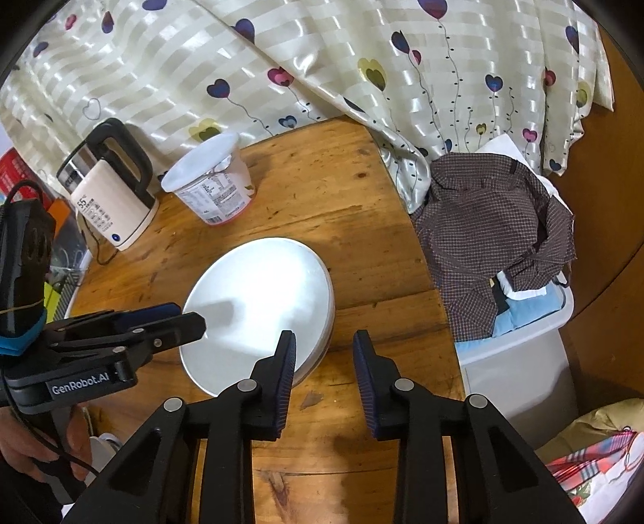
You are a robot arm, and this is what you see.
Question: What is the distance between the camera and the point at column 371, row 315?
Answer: 18.4 centimetres

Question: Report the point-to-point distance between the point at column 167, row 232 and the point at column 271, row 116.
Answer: 30.9 centimetres

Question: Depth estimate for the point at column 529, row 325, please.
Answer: 39.7 centimetres

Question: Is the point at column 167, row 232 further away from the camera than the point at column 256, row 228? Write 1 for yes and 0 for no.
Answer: 1

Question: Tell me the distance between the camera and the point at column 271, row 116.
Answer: 43.1 centimetres

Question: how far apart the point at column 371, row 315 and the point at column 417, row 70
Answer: 42.4 centimetres

